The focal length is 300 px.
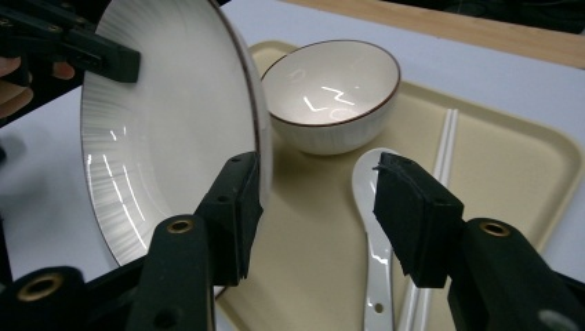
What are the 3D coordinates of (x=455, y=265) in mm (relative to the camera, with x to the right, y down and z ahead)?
(41, 25, 74)

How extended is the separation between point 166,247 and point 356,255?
211 mm

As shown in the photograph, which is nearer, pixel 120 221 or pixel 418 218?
pixel 418 218

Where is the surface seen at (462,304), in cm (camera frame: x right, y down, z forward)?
(4.0, 3.2, 6.9)

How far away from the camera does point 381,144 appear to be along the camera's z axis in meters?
0.310

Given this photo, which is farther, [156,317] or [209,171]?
[209,171]

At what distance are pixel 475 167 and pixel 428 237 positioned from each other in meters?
0.236

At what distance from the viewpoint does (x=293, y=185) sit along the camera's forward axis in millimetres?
304

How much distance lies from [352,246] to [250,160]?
0.184 meters

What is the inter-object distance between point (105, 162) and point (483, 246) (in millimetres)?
283

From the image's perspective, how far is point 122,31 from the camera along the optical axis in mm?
228

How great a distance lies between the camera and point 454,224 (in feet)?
0.240

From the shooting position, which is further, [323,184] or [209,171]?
[323,184]

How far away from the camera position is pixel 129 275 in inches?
2.67

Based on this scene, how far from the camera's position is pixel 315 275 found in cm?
24.8

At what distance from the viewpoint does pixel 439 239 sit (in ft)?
0.245

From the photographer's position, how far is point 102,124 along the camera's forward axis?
10.24 inches
